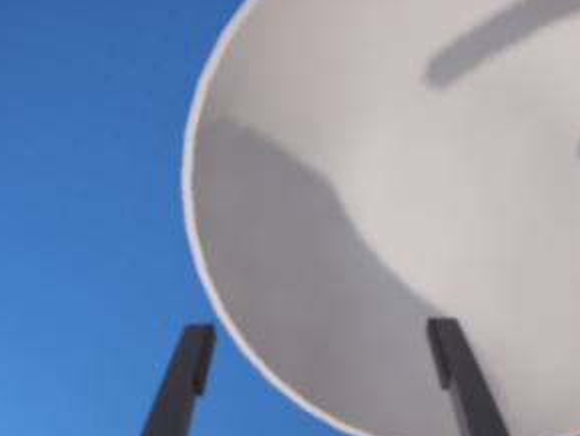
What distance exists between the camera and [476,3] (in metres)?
0.125

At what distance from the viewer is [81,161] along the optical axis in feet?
0.660

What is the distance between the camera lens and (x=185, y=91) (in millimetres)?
176

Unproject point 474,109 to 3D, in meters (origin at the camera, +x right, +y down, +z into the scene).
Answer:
(0.062, -0.037, 0.143)

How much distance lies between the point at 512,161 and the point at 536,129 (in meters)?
0.014

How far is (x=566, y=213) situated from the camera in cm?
14.3

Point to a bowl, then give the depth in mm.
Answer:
(466, 171), 150 mm

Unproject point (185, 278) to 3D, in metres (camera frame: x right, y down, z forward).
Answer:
(-0.048, 0.027, 0.204)

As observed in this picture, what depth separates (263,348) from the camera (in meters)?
0.161

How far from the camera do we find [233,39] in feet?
0.415

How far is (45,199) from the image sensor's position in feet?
0.708

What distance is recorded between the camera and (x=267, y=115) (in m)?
0.150
